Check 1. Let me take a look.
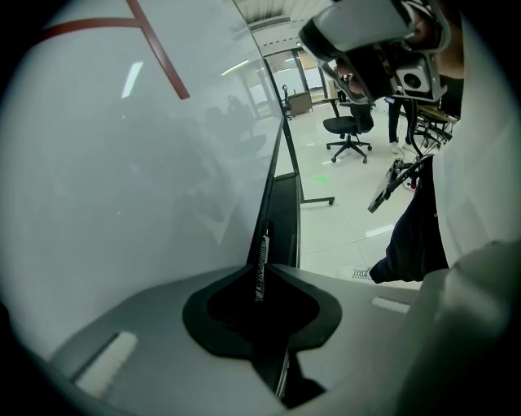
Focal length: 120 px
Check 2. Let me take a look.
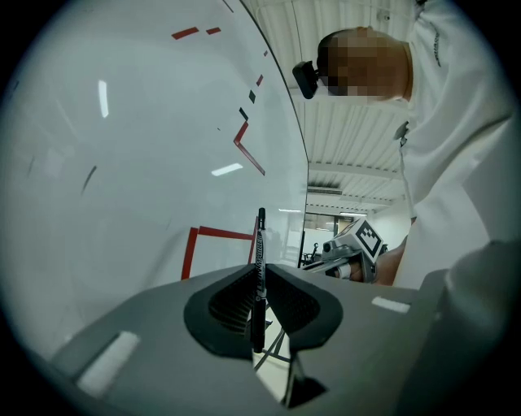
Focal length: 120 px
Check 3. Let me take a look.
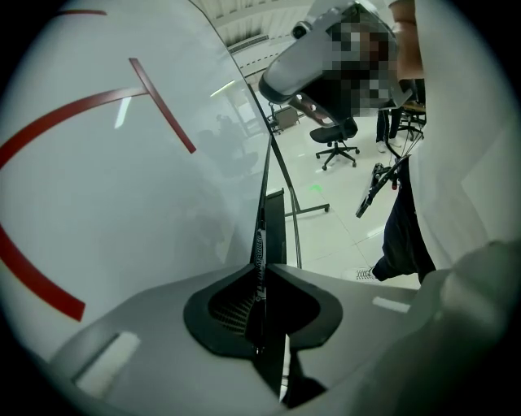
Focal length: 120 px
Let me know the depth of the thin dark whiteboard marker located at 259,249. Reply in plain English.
It's roughly 11.4 centimeters from the lens.
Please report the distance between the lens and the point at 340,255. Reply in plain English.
Looks like 76.9 centimeters.
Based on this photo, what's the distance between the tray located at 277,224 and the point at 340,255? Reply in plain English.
Straight line: 87.0 centimeters.
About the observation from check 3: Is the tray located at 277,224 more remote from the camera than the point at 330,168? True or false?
false
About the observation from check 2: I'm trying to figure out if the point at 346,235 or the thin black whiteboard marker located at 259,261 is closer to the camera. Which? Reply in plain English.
The thin black whiteboard marker located at 259,261 is nearer.
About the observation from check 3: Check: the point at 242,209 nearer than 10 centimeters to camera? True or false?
false
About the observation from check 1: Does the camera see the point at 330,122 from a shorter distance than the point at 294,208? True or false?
false
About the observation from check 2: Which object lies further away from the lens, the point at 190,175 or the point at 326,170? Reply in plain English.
The point at 326,170, it's more distant.
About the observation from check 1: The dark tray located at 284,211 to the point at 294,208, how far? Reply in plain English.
Roughly 1.3 centimeters.
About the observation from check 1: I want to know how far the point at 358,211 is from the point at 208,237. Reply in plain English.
About 122.8 centimeters apart.
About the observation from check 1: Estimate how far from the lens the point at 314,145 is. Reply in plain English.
186.9 centimeters.
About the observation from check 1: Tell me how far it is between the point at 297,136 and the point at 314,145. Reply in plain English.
Roughly 58.9 centimeters in a straight line.
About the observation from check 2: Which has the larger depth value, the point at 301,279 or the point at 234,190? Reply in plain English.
The point at 234,190, I'd say.
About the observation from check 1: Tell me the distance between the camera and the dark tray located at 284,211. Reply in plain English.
15.8 centimeters.
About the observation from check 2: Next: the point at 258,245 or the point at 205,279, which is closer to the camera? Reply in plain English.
That's the point at 205,279.
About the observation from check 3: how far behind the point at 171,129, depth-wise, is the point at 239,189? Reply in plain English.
Approximately 9.5 centimeters.
